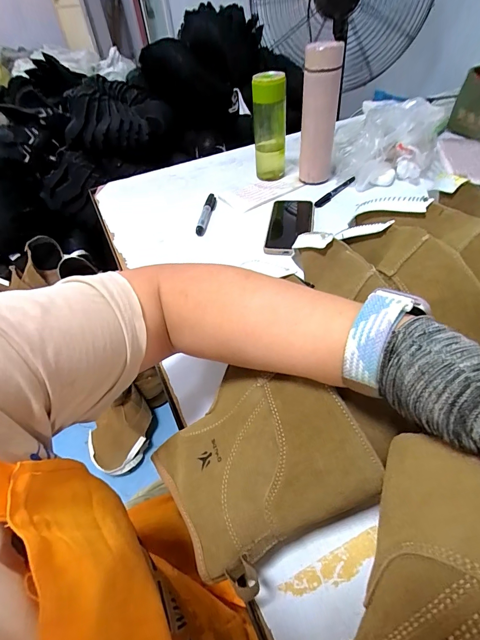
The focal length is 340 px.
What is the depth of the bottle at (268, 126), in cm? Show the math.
Edge pixels: (269, 71), (269, 181)
Actual size across the view ≈ 23.7 cm
Size in the image = 181 - 71 = 110 px
Depth = focal length * actual size / size in the image = 340 * 23.7 / 110 = 73.3 cm
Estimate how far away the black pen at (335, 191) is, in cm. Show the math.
Edge pixels: (314, 207), (355, 177)
Actual size across the view ≈ 10.2 cm
Size in the image = sqrt((355 - 314)^2 + (207 - 177)^2) = 51 px
Depth = focal length * actual size / size in the image = 340 * 10.2 / 51 = 68.0 cm
